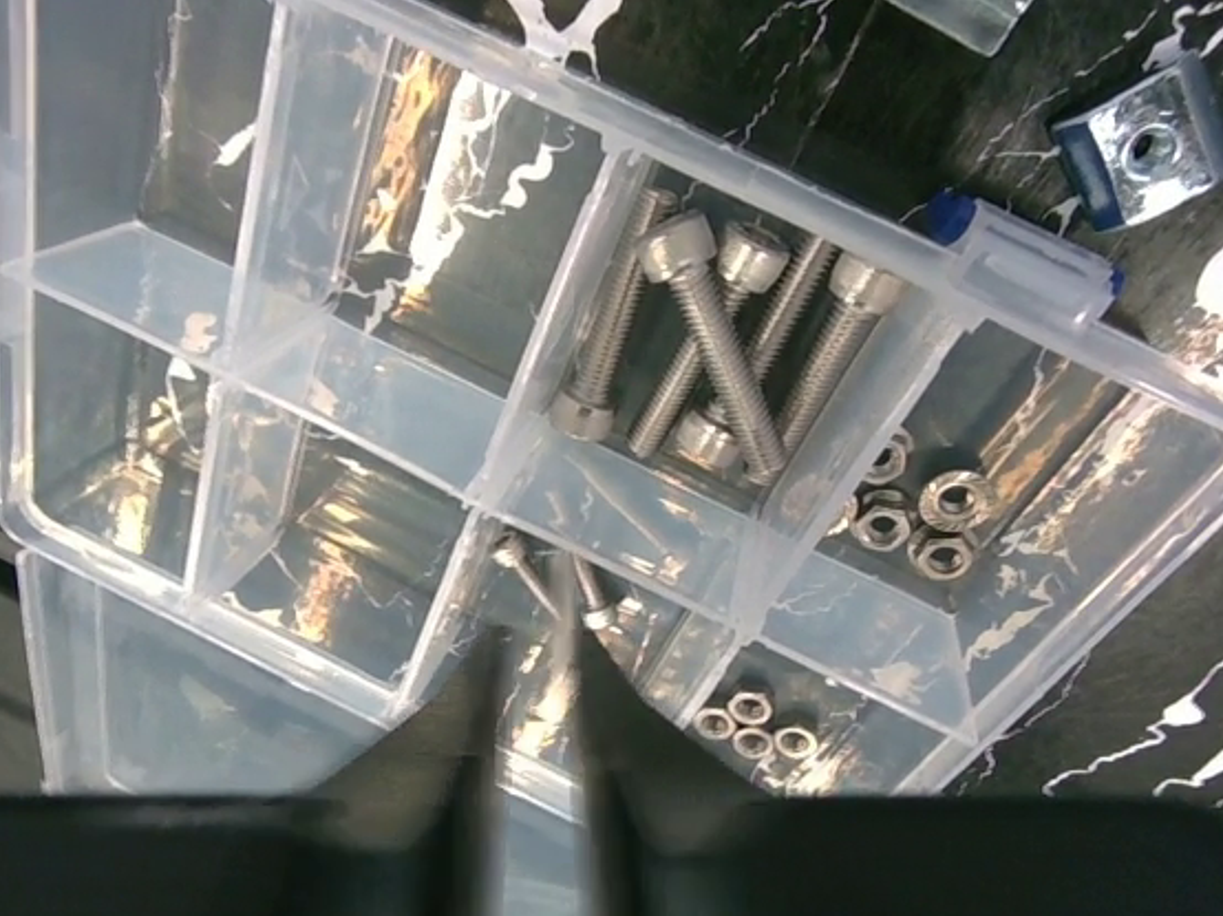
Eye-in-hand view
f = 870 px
(1) What is the depth value of the tiny silvery screw at (678, 248) in cm? A rough figure will do.
Solution: The tiny silvery screw at (678, 248) lies at roughly 14 centimetres from the camera.
(2) Could you tell me how far apart the silvery nut at (879, 528) and the small slim screw at (864, 292) really are in cm? A rough figure will do.
Solution: distance from the silvery nut at (879, 528) to the small slim screw at (864, 292) is roughly 5 centimetres
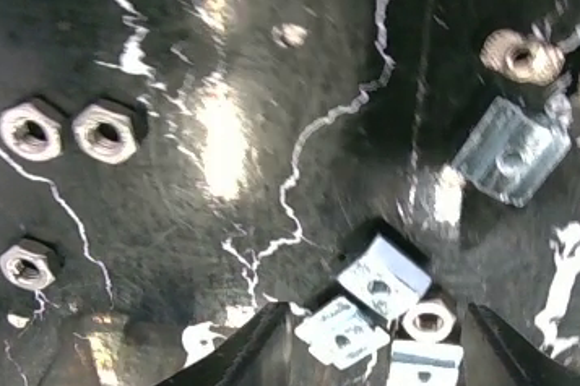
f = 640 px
(3) What is the depth value of the hex nut at (31, 125) in cm? A rough figure will do.
Solution: The hex nut at (31, 125) lies at roughly 15 centimetres from the camera.
(4) Could you tell me how far apart the hex nut at (31, 125) and the silvery nut at (31, 263) really are in cm? A rough figure will do.
Solution: distance from the hex nut at (31, 125) to the silvery nut at (31, 263) is roughly 4 centimetres
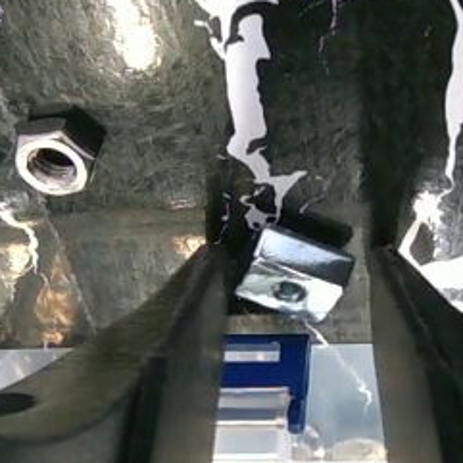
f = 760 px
(5) What is the depth value of the hex nut at (56, 148) in cm? A rough figure will do.
Solution: The hex nut at (56, 148) lies at roughly 13 centimetres from the camera.
